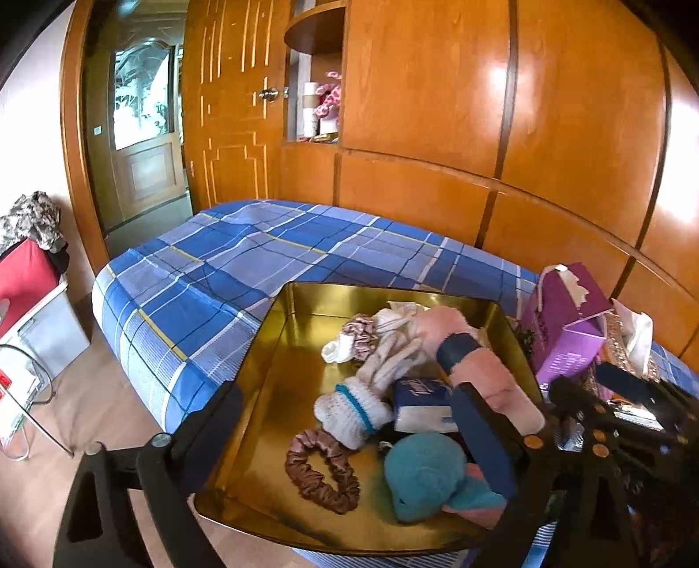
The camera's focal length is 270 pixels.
Input: What is the depth value of the tissue pack at (422,397)? Roughly is fine.
Output: roughly 19 cm
Input: Looking at this photo, what's the depth of the purple box at (565,325)? Roughly is fine.
Output: roughly 18 cm
Input: what depth is the teal plush at (424,475) at
Roughly is fine.
Output: roughly 13 cm
Input: Check whether the distance from the camera to the gold tray at (278,333) is below 54 cm. (yes/no)
Output: yes
Input: Checking: how far is the point at (411,487) from my camera right now? Roughly is fine.
Output: roughly 13 cm
Input: Camera-to-pink fleece roll at (490,373) range? Roughly is fine.
Output: roughly 19 cm
